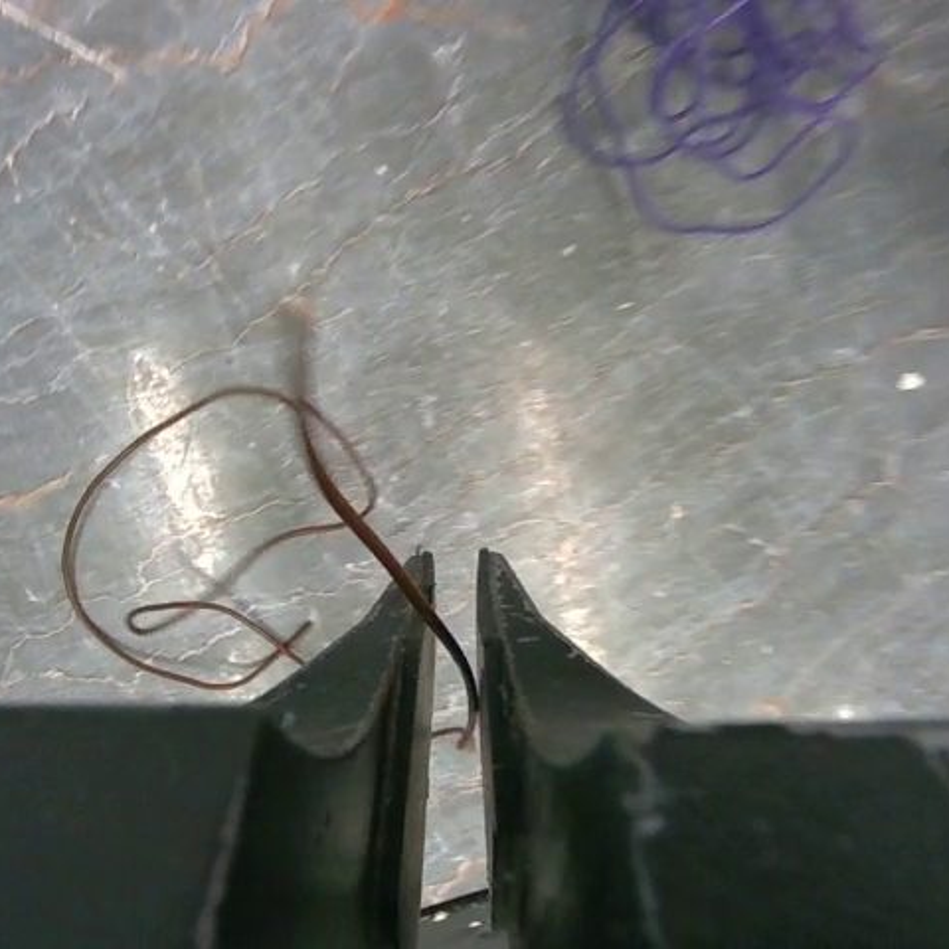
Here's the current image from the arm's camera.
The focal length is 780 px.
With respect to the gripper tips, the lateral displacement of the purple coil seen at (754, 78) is 0.10 m right.
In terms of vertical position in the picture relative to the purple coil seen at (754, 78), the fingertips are further down.
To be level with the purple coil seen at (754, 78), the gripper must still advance 0.17 m.
